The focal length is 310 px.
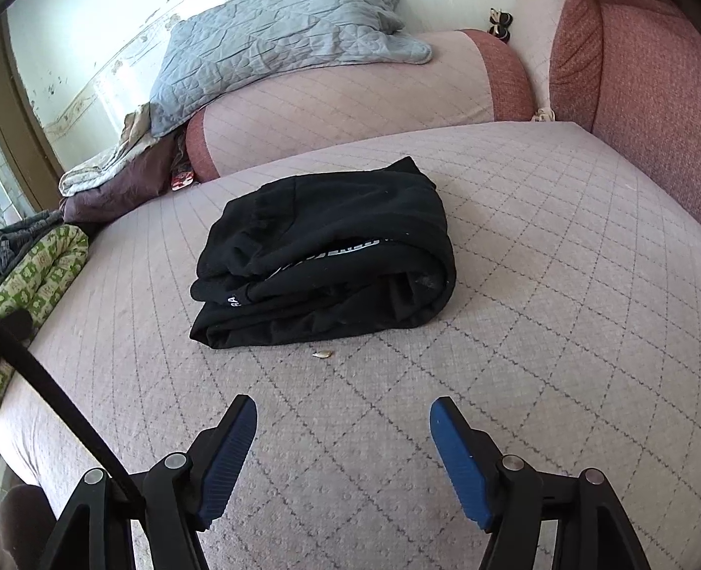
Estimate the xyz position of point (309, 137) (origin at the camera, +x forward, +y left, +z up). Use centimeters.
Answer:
(59.7, 8.4, 31.9)

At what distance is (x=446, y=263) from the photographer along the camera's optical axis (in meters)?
0.165

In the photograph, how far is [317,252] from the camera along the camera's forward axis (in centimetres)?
18.3

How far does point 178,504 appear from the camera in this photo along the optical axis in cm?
5.1

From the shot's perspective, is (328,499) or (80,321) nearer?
(328,499)

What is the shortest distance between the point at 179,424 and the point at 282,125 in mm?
607

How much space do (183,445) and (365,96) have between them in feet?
2.057

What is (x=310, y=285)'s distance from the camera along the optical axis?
0.182 meters

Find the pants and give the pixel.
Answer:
[328,260]

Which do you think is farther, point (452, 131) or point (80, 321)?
point (452, 131)

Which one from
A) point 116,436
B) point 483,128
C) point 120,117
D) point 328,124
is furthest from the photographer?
point 120,117

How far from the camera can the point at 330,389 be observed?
16.9cm

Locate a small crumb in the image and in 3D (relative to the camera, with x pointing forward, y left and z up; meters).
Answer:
[323, 354], at (0.190, 0.017, -0.044)

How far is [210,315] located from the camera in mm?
210

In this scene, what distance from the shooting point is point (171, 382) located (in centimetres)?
20.3

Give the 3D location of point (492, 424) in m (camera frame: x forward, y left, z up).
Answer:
(0.128, -0.071, -0.067)

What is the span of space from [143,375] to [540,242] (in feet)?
1.168

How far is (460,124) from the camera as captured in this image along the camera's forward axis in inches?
20.97

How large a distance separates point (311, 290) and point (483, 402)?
0.119 meters
